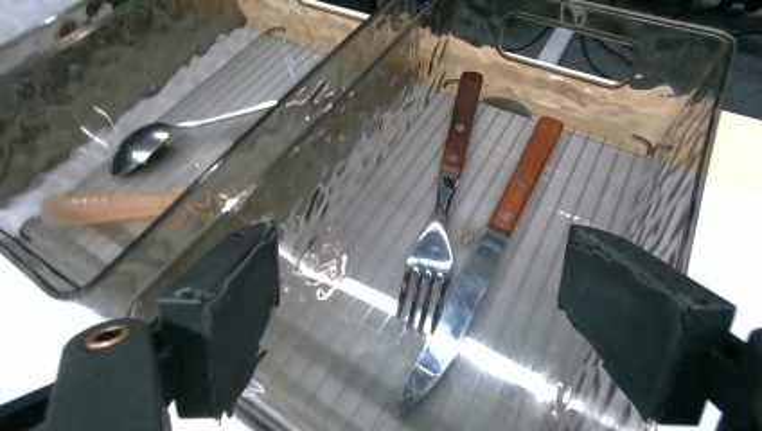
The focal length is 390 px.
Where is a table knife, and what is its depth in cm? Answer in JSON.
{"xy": [437, 354], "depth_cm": 18.7}
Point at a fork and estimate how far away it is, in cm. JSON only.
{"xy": [430, 261], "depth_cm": 21.5}
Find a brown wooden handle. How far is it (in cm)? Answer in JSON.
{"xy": [549, 130], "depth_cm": 25.4}
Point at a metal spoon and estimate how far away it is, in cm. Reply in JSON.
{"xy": [146, 139], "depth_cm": 26.7}
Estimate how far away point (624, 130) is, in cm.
25.2
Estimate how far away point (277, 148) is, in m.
0.19
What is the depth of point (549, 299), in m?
0.20
